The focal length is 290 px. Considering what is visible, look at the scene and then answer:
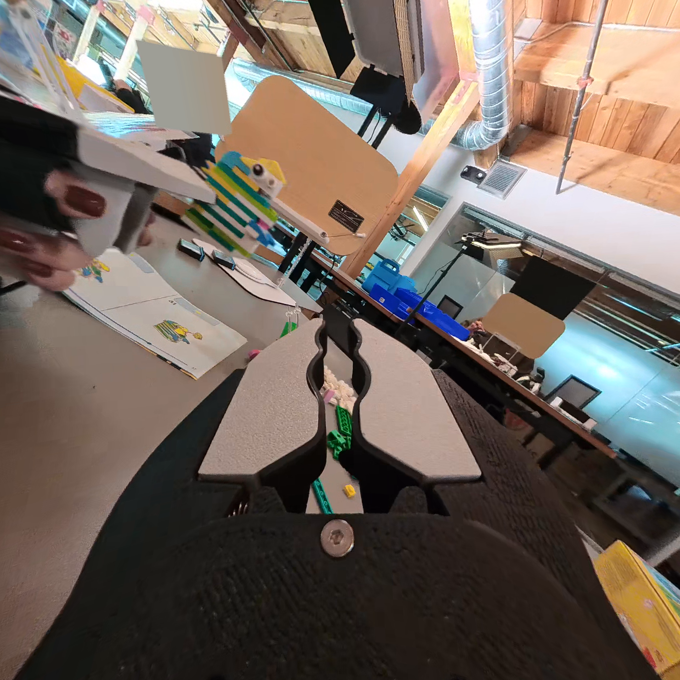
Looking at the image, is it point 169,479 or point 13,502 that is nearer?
point 169,479

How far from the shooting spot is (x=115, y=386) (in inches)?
7.33

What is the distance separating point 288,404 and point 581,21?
12.798 feet

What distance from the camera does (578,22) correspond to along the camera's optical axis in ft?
7.539

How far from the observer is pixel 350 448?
28.4 cm

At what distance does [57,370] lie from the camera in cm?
17.1

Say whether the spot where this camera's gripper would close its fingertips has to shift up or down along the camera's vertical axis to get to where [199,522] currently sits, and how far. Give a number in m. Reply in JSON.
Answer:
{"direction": "down", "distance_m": 0.044}

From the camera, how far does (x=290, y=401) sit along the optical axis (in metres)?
0.083

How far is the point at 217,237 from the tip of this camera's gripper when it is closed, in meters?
0.088

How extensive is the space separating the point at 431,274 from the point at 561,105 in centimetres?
213.7

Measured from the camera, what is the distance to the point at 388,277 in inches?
90.56

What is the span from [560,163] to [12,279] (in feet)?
15.235

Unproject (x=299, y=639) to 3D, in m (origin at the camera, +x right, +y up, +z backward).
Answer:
(-0.006, -0.041, -0.040)

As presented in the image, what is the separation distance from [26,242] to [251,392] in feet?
0.538

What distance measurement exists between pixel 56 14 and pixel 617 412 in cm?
878.3

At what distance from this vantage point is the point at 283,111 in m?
0.571

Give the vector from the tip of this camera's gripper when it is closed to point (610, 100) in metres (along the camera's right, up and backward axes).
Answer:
(2.514, 2.215, -2.507)

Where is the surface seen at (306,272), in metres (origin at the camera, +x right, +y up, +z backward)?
(-0.341, 0.687, -2.906)

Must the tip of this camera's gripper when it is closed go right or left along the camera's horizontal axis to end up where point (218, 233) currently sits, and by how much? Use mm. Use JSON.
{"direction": "left", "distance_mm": 69}

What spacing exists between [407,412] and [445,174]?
4.816 meters

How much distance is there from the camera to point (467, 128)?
9.978 feet

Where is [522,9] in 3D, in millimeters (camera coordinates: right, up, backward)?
(1531, 2767, -2387)

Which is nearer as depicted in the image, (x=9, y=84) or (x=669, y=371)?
(x=9, y=84)

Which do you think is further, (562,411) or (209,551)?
(562,411)

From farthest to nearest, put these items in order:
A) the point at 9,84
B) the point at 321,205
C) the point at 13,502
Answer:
the point at 9,84, the point at 321,205, the point at 13,502

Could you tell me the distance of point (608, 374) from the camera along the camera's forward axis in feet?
9.767

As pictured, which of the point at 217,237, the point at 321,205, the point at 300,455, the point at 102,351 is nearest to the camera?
the point at 300,455
